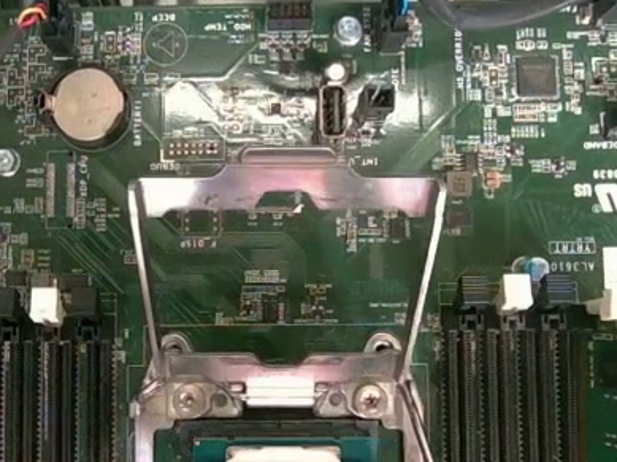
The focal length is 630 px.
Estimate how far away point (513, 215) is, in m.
0.17
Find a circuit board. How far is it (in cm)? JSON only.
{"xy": [584, 142], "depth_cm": 17.0}
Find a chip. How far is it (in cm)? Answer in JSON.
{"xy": [533, 70], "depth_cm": 17.1}
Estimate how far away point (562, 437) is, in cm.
16.0
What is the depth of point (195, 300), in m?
0.17
